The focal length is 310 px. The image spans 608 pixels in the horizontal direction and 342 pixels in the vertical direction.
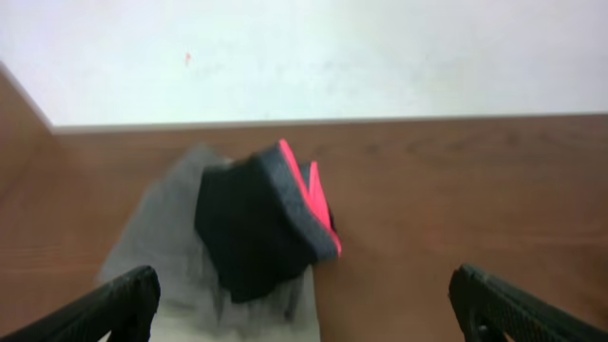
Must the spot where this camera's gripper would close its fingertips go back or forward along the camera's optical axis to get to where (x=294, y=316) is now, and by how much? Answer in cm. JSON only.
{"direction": "forward", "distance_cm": 31.5}

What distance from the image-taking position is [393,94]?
691 millimetres

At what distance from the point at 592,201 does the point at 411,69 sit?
0.437 meters

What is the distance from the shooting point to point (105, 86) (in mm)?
636

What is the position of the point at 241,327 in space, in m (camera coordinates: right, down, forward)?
(-0.086, 0.207, 0.408)

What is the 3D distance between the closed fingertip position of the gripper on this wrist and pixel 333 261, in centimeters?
43.2

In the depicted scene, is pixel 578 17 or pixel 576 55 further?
pixel 576 55

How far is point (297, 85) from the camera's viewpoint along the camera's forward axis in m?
0.662

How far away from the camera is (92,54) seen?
0.584 meters

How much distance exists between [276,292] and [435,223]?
31.7cm

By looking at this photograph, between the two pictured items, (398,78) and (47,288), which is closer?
(47,288)

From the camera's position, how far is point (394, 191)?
606 millimetres

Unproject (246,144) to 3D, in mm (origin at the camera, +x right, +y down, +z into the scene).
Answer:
(-132, -59, 680)

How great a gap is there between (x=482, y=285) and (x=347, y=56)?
599 mm

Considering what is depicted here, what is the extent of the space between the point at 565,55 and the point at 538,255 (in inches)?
17.06

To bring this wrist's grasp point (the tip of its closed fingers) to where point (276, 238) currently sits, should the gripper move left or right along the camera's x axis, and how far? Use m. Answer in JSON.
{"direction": "left", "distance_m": 0.040}

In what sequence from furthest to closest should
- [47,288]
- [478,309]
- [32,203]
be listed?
[32,203], [47,288], [478,309]

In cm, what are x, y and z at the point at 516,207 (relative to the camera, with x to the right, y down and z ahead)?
(40.2, 6.9, 58.5)

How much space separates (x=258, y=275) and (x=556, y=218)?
55.7 centimetres

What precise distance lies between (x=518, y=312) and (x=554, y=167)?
0.761m

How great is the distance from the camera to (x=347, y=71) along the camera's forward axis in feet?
2.110

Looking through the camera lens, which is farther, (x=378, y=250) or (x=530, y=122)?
(x=530, y=122)

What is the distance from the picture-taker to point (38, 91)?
2.083ft

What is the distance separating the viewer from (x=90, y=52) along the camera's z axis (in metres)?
0.580

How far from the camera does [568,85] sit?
27.64 inches

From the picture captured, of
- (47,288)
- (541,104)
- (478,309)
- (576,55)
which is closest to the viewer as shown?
(478,309)

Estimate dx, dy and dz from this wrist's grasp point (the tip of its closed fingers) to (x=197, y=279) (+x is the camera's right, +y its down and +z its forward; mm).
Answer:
(-148, 114, 324)
